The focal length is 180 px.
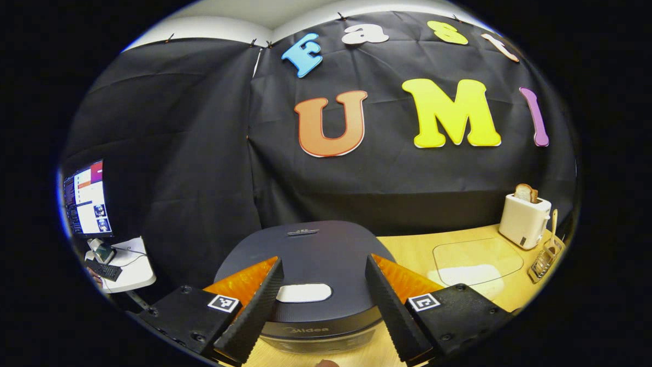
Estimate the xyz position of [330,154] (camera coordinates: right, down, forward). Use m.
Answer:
(0.017, -0.118, 0.618)

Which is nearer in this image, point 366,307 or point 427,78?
point 366,307

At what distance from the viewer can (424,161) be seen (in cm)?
49.3

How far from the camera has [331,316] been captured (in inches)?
3.65

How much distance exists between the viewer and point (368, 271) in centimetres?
13.0

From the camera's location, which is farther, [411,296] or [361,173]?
[361,173]

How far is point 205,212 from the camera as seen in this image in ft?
2.028

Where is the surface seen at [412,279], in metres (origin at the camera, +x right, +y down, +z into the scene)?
(0.059, 0.074, 0.090)

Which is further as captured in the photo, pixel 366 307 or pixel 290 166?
pixel 290 166

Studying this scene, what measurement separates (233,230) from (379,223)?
631 mm

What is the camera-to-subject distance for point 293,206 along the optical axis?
2.387 feet

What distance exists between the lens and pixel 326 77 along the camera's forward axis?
62.1 centimetres

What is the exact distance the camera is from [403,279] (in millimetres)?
92

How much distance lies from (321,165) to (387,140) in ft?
0.844

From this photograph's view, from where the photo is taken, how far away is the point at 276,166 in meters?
0.705

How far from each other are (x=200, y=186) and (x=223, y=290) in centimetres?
72.4

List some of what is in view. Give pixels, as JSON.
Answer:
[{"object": "rice cooker", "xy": [312, 284]}, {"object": "small white side table", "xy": [132, 267]}, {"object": "lit monitor", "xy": [86, 199]}]

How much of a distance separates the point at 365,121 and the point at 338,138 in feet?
0.396
